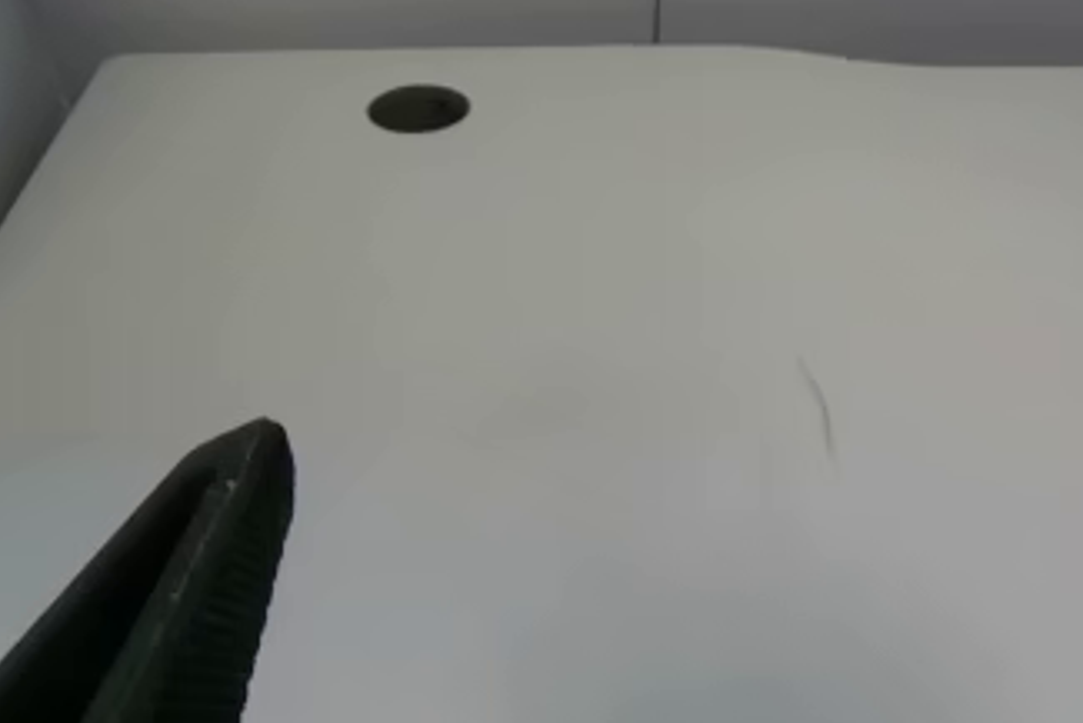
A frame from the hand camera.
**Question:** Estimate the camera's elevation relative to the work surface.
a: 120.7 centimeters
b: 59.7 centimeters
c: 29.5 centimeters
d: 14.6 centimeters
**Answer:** c

